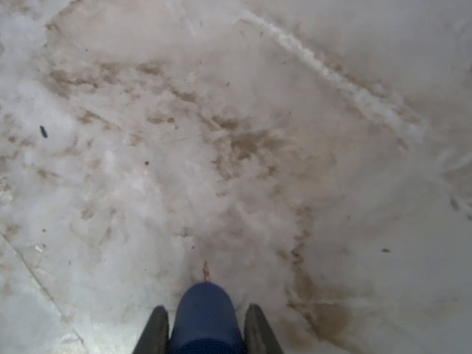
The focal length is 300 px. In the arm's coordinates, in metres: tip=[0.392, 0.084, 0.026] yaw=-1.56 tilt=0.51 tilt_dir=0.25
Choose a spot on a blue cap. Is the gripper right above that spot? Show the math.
Blue cap: at (204, 348)
Spot straight below the gripper: (203, 322)
Gap right in the picture ~ 0.003 m
Gap up in the picture ~ 0.003 m
Picture right, in the arm's axes = (cos(yaw), sin(yaw)) = (cos(-1.56), sin(-1.56)) = (0.011, -1.000)
Picture up, in the arm's axes = (-sin(yaw), cos(yaw)) = (1.000, 0.011)
Move = gap right * picture right + gap up * picture up = 0.003 * (0.011, -1.000) + 0.003 * (1.000, 0.011) = (0.003, -0.003) m
Goal = tip + move = (0.392, 0.084) + (0.003, -0.003) = (0.395, 0.081) m
Length of the move = sqrt(0.003**2 + (-0.003)**2) = 0.004 m
Lined up (within 0.02 m)? 0.004 < 0.02, so yes
